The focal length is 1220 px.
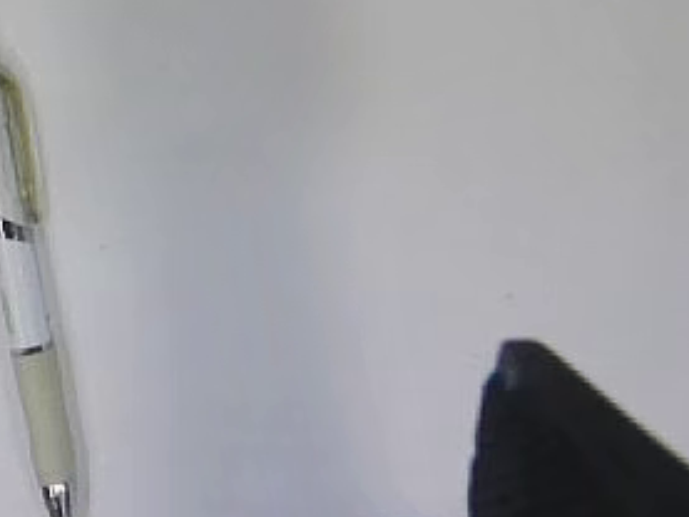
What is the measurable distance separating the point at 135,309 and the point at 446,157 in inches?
3.91

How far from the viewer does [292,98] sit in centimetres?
34.3

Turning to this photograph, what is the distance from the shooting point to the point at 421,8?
0.337 meters

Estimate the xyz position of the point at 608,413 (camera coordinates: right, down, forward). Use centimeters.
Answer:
(2.1, 1.2, 10.5)

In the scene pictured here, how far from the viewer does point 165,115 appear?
346 millimetres

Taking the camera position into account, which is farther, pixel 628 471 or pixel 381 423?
pixel 381 423

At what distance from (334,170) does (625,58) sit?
3.30 inches

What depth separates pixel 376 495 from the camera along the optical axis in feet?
1.169

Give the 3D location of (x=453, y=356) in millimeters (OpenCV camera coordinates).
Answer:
(30, 27, 350)

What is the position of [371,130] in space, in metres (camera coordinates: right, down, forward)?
(0.008, -0.036, 0.343)

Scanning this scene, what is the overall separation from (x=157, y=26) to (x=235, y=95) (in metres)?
0.030

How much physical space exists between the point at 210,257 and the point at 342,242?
0.125ft

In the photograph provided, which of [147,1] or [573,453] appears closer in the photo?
[573,453]

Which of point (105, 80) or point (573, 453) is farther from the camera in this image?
point (105, 80)

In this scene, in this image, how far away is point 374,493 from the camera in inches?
14.02

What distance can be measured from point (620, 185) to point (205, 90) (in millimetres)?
117

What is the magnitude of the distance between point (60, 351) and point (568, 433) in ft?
0.903

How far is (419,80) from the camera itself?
340 millimetres

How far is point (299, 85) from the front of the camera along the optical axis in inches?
13.47

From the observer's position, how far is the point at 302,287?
0.350 meters

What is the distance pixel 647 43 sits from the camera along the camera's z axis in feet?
1.099
